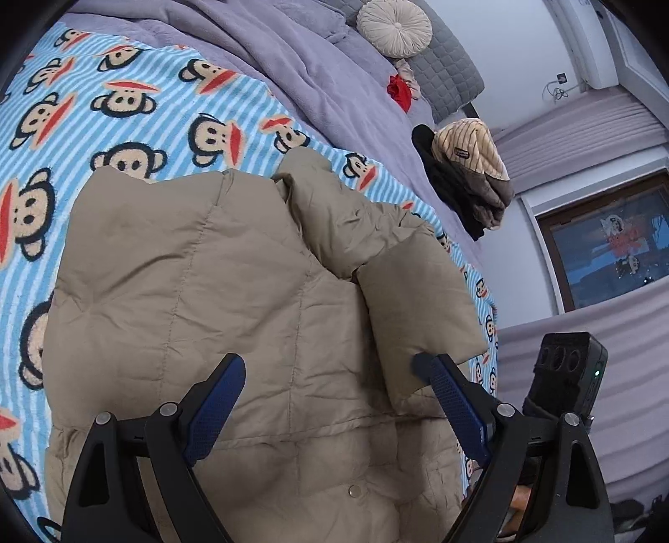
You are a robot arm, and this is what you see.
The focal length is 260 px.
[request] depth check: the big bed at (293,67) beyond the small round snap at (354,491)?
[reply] Yes.
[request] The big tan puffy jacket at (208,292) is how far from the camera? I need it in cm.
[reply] 15.2 centimetres.
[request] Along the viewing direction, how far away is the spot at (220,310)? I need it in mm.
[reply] 156 millimetres.
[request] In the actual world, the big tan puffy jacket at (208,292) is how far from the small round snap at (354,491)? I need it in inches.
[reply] 8.9 inches.
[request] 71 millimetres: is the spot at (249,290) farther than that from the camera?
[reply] Yes.
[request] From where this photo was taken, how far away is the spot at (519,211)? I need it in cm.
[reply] 124.1 centimetres.
